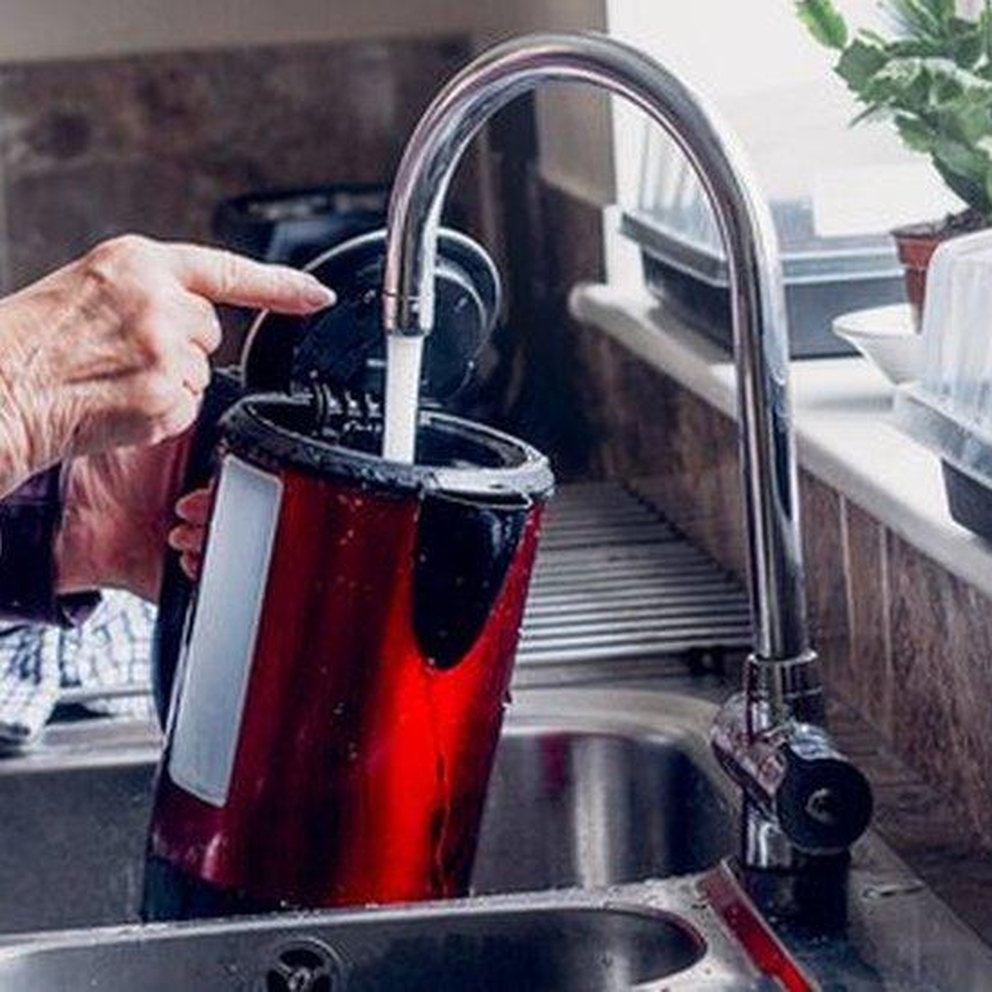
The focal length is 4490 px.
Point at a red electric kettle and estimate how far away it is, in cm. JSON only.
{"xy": [344, 656], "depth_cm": 185.9}
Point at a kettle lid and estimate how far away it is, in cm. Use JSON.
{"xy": [360, 327], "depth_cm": 189.1}
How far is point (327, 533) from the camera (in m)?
1.846
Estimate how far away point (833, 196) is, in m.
2.288
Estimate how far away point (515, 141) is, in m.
2.920
